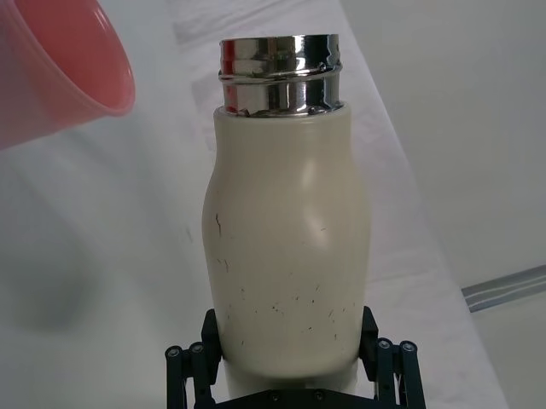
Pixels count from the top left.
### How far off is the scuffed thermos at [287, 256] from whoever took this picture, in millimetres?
111 millimetres

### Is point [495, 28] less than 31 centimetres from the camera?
no

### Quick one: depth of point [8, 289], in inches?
6.0 inches

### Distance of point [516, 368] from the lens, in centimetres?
67.7 centimetres

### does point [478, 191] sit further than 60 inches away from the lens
no

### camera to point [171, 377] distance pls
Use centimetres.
13.5 centimetres

